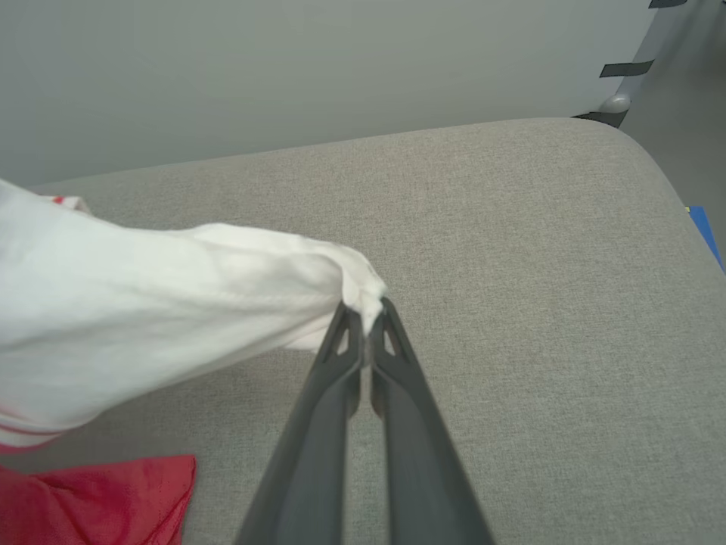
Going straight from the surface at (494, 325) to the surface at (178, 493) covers 238 mm.
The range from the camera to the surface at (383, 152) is 382 mm.
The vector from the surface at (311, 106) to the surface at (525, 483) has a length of 527 mm.
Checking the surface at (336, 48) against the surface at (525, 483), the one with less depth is the surface at (525, 483).
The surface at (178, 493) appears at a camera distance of 228 mm.
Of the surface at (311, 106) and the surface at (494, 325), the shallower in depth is the surface at (494, 325).
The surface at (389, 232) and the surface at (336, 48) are 306 mm apart.
